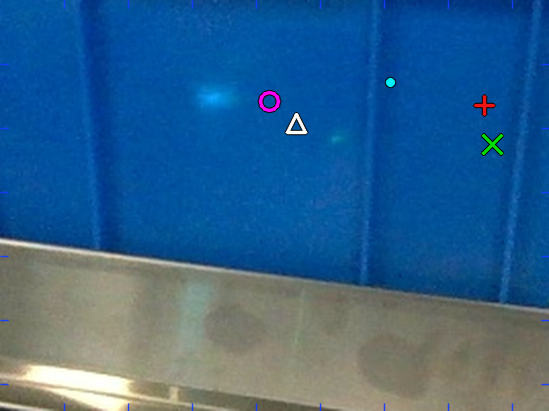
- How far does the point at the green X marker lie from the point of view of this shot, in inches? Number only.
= 14.0
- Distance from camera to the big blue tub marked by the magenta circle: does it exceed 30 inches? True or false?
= False.
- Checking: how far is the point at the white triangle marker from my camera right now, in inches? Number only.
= 15.0
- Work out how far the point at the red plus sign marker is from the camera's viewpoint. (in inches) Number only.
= 13.9
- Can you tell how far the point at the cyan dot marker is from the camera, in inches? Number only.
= 14.2
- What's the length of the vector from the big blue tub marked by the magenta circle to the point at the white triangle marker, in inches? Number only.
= 0.6
